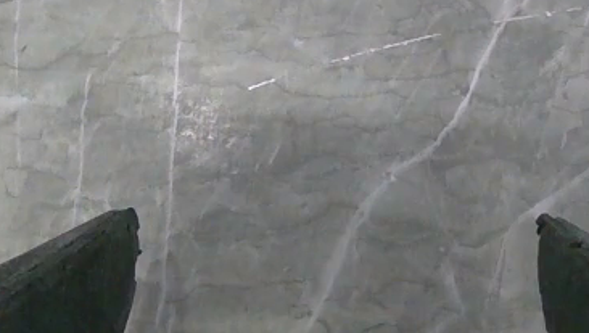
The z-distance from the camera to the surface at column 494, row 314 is 160 millimetres.
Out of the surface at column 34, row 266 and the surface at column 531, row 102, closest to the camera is the surface at column 34, row 266.
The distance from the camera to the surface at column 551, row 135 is 170 millimetres.
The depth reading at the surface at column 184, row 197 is 174 millimetres.
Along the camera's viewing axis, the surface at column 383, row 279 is 165 millimetres out.
